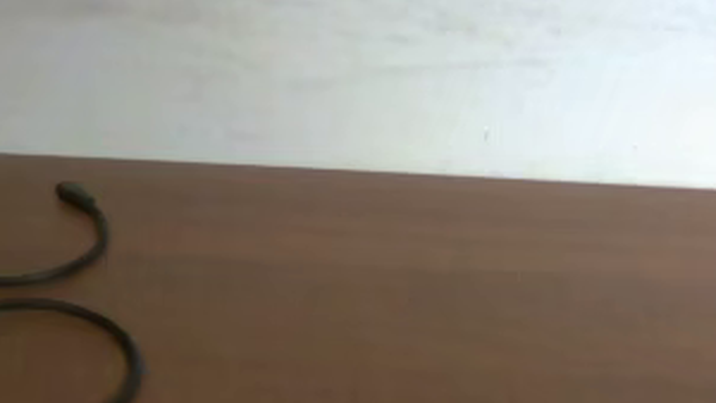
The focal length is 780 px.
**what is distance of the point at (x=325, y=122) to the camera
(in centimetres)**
Around 62.1 centimetres.

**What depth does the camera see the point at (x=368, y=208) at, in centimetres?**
Maybe 57.4 centimetres.

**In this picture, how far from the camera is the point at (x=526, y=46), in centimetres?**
It's roughly 60.4 centimetres from the lens.

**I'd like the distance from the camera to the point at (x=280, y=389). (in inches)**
Somewhere near 15.0 inches.

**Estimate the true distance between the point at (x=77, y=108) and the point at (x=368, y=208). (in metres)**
I get 0.245 metres.

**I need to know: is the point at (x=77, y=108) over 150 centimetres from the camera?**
No

